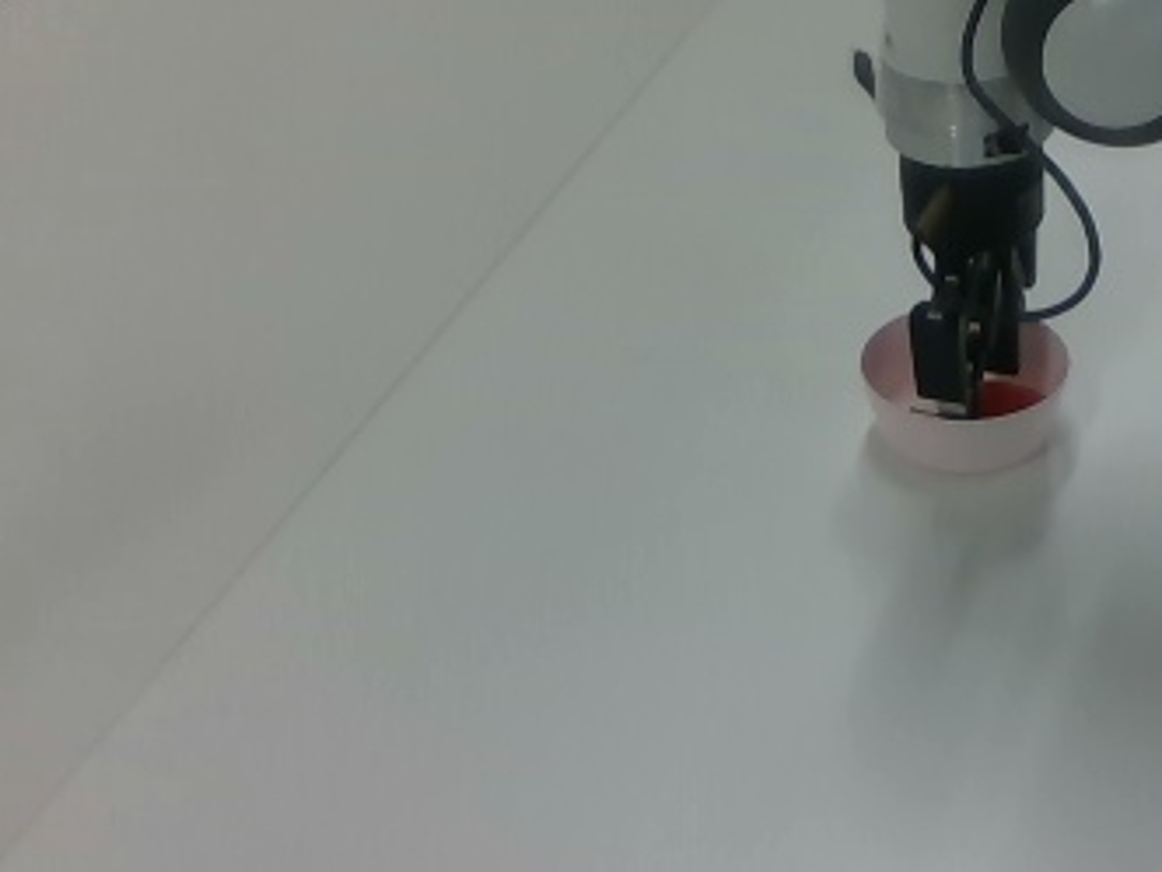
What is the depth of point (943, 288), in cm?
110.3
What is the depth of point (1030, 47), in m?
0.925
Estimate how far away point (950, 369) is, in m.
1.100
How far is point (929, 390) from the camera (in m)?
1.119
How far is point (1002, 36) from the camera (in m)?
1.018
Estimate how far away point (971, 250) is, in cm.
108.9
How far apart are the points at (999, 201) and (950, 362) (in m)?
0.086
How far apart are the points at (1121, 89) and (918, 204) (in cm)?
19.4
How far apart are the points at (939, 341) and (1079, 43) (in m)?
0.223
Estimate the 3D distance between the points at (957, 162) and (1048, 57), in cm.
14.1
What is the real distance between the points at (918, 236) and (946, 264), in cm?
2.1
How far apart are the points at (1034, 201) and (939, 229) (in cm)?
5.0
